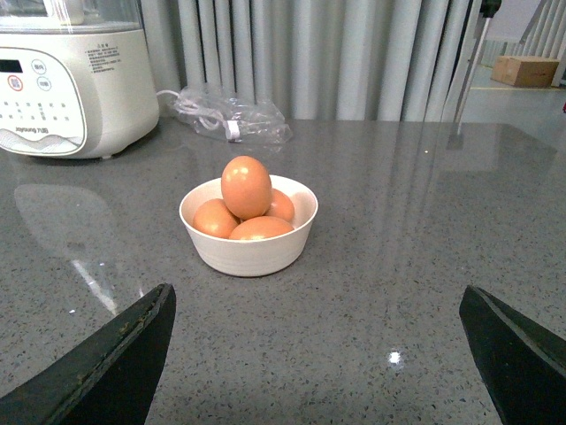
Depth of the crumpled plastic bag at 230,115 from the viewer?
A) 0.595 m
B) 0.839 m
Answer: A) 0.595 m
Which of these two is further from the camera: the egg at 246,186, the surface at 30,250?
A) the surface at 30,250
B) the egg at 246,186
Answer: A) the surface at 30,250
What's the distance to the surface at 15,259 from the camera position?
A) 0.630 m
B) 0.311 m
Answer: B) 0.311 m
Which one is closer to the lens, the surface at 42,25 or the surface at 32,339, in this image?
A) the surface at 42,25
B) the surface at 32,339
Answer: B) the surface at 32,339
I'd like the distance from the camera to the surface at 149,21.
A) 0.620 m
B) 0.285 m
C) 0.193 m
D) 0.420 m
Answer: A) 0.620 m
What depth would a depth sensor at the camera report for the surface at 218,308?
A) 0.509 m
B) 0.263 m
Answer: B) 0.263 m
